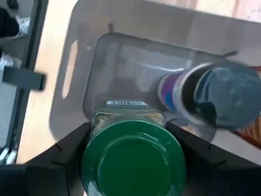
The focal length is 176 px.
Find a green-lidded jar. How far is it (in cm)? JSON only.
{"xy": [132, 158], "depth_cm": 6.8}
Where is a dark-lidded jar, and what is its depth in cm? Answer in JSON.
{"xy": [216, 95], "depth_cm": 10.7}
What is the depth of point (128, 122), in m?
0.07
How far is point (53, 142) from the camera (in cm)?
24.9
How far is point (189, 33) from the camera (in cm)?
21.5
